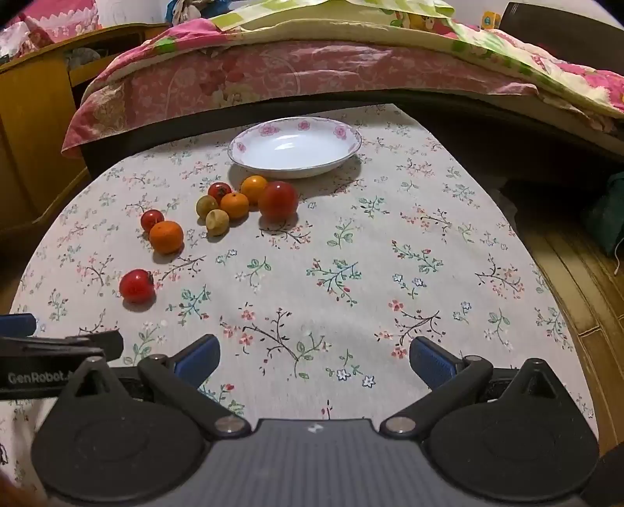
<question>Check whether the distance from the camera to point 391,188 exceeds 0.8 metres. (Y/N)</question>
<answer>N</answer>
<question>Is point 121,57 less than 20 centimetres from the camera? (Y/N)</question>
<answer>N</answer>
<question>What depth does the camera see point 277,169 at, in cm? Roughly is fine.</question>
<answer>31 centimetres</answer>
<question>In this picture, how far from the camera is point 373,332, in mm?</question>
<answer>213 millimetres</answer>
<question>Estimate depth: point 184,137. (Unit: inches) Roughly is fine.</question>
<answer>18 inches</answer>
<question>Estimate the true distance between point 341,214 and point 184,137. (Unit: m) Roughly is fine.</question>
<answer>0.37 metres</answer>
